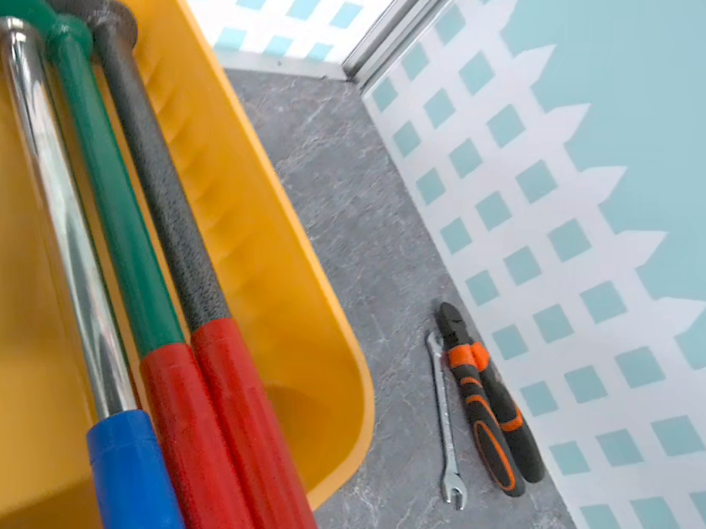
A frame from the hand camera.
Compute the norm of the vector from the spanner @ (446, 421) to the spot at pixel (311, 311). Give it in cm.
18.5 cm
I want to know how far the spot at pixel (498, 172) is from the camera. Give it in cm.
56.1 cm, roughly.
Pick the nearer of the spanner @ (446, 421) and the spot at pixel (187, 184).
The closer one is the spot at pixel (187, 184).
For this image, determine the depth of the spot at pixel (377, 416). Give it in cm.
I'd say 39.0 cm.
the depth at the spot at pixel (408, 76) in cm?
The camera is 61.3 cm from the spot at pixel (408, 76).
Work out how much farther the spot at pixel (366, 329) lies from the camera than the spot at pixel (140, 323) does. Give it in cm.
Around 20.1 cm deeper.
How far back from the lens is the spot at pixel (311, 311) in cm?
It's 31.0 cm away.
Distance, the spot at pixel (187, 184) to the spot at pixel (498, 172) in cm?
Straight line: 33.5 cm.
